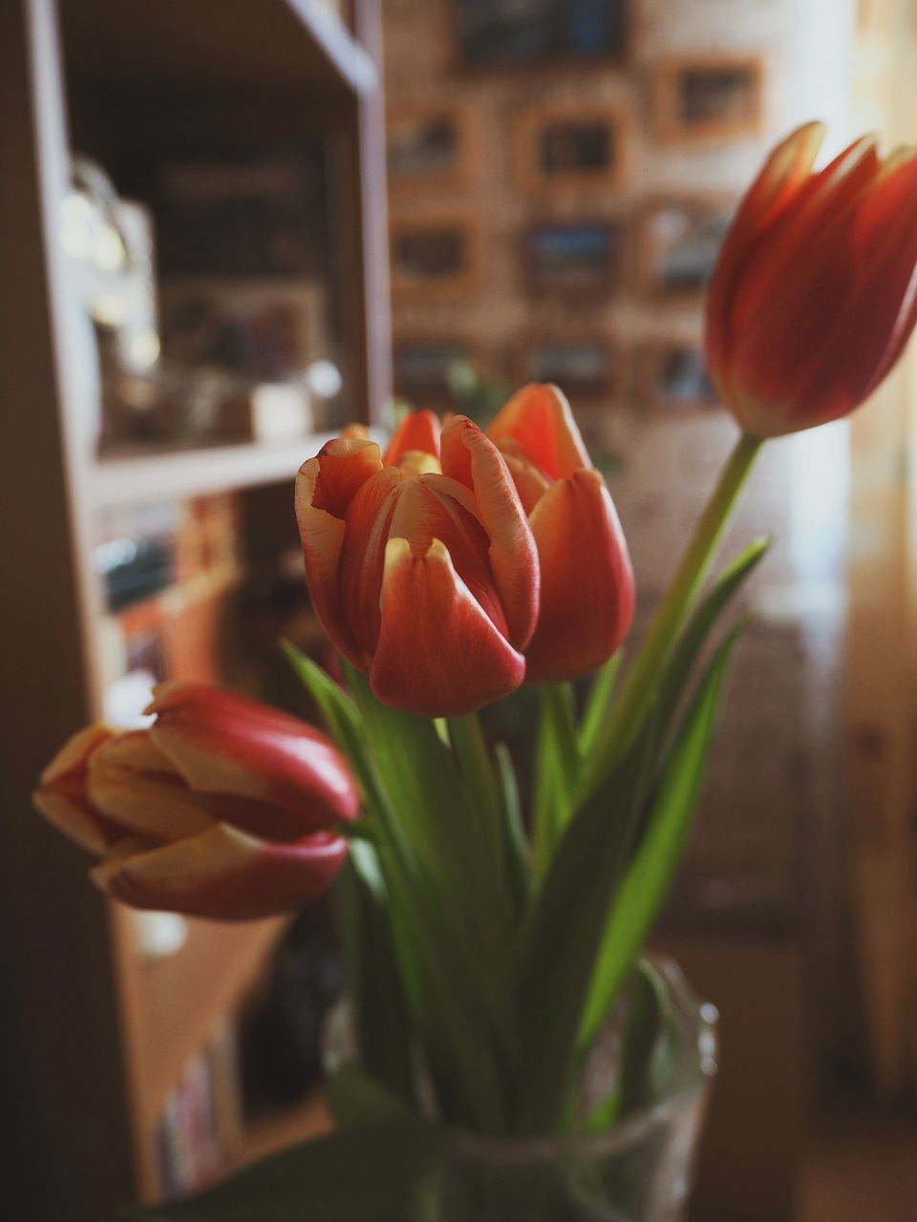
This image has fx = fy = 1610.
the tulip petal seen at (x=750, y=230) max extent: 5.4 cm.
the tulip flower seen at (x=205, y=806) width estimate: 4.5 cm.
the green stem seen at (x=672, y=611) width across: 0.6 cm.
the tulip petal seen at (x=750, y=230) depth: 32.0 cm.
